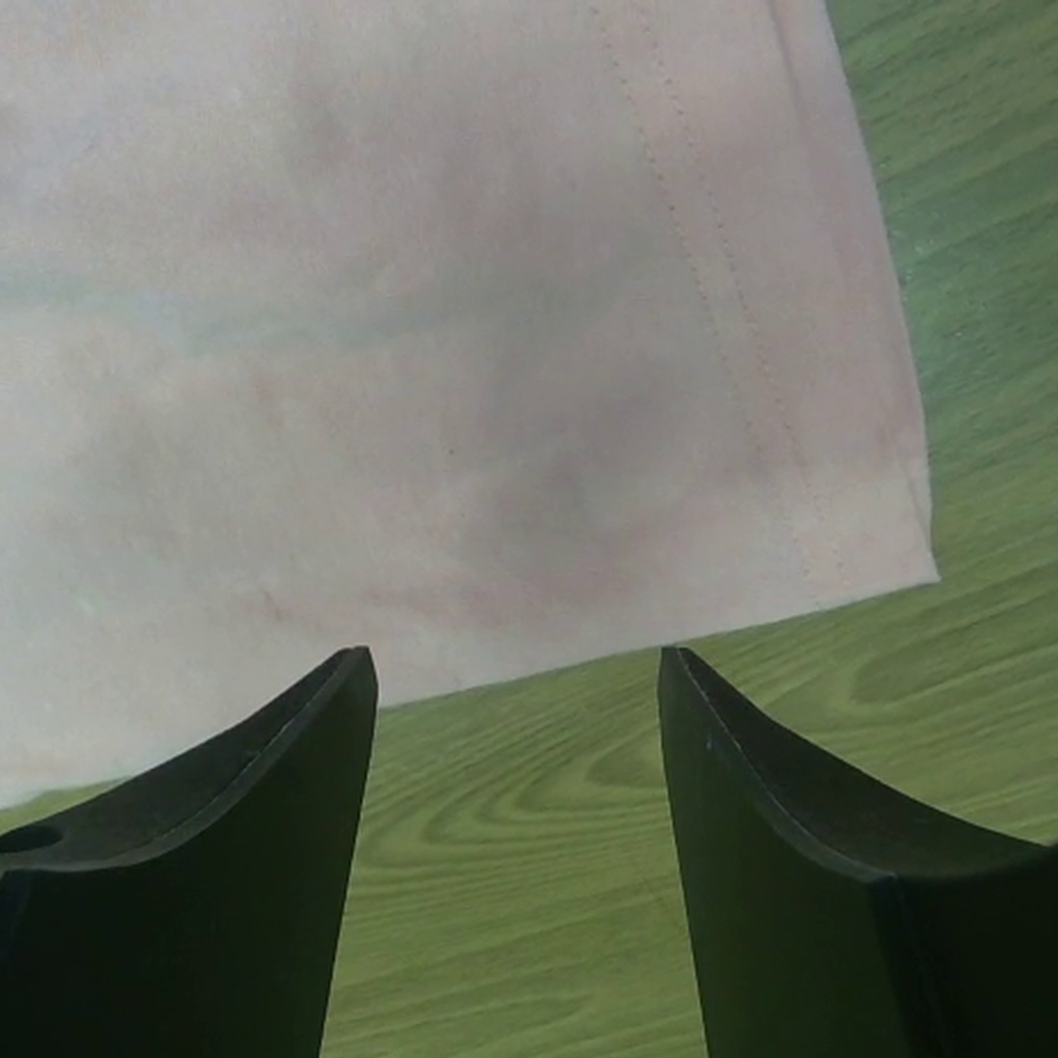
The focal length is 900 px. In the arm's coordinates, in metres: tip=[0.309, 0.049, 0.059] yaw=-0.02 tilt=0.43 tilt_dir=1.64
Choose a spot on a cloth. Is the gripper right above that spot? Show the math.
Cloth: at (454, 336)
Going straight down, the gripper lands at: (528, 552)
Offset right in the picture ~ -0.013 m
Offset up in the picture ~ 0.046 m
Picture right, in the arm's axes = (cos(yaw), sin(yaw)) = (cos(-0.02), sin(-0.02)) = (1.000, -0.020)
Picture up, in the arm's axes = (-sin(yaw), cos(yaw)) = (0.020, 1.000)
Move = offset right * picture right + offset up * picture up = -0.013 * (1.000, -0.020) + 0.046 * (0.020, 1.000) = (-0.012, 0.046) m
Goal = tip + move = (0.309, 0.049) + (-0.012, 0.046) = (0.297, 0.095) m
Length of the move = sqrt((-0.012)**2 + 0.046**2) = 0.048 m
Lined up (within 0.02 m)? 0.048 >= 0.02, so no
